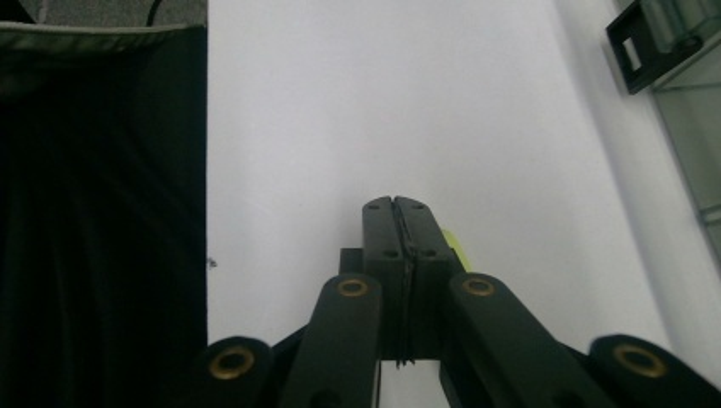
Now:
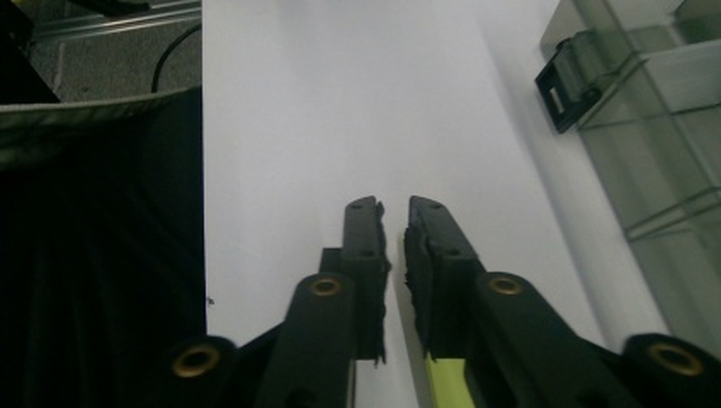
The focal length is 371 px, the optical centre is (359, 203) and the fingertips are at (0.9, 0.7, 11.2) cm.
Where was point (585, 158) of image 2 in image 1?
[657, 126]
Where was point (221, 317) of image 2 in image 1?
[225, 281]
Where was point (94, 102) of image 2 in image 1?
[78, 29]
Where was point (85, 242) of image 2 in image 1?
[68, 186]
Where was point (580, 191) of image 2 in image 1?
[647, 163]
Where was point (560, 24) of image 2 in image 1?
out of view
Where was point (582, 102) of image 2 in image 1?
[674, 54]
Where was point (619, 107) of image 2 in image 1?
[712, 66]
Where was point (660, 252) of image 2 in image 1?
out of view
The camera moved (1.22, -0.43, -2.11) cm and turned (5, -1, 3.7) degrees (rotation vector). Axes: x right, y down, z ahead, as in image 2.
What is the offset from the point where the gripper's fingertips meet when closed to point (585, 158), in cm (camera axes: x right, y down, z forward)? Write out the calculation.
Match in image 1: (657, 126)
Lens distortion: small
With the camera's turn undone = (657, 126) rotated by (-5, 1, -3.7) degrees = (658, 139)
Parallax in x = 658 - 585 = 73 px
Pixels from centre = 658 - 359 = 299 px
Depth = (focal length * move right - pixels from centre * move ahead) / parallax = (371 * 1.22 - 299 * (-2.11)) / 73 = (452.62 - (-630.89)) / 73 = 1083.51 / 73 = 14.8 cm
Right of the camera = (x - centre x) * depth / focal length = (585 - 359) * 14.8 / 371 = 9.0 cm
Down from the camera = (y - centre y) * depth / focal length = (158 - 203) * 14.8 / 371 = -1.8 cm
Offset = (right, down, depth) - fingertips = (9.0, -1.8, 14.8) - (0.9, 0.7, 11.2) = (8.1, -2.5, 3.6) cm
Would closing now pinch that exact spot? no
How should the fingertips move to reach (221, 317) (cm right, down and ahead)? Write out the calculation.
Match in image 1: (225, 281)
Lens distortion: small
With the camera's turn undone = (225, 281) rotated by (-5, 1, -3.7) degrees = (236, 323)
Parallax in x = 236 - 221 = 15 px
Pixels from centre = 236 - 359 = -123 px
Depth = (focal length * move right - pixels from centre * move ahead) / parallax = (371 * 1.22 - (-123) * (-2.11)) / 15 = (452.62 - 259.53) / 15 = 193.09 / 15 = 12.9 cm
Right of the camera = (x - centre x) * depth / focal length = (221 - 359) * 12.9 / 371 = -4.8 cm
Down from the camera = (y - centre y) * depth / focal length = (317 - 203) * 12.9 / 371 = 4.0 cm
Offset = (right, down, depth) - fingertips = (-4.8, 4.0, 12.9) - (0.9, 0.7, 11.2) = (-5.7, 3.3, 1.7) cm
Would closing now pinch that exact spot? no
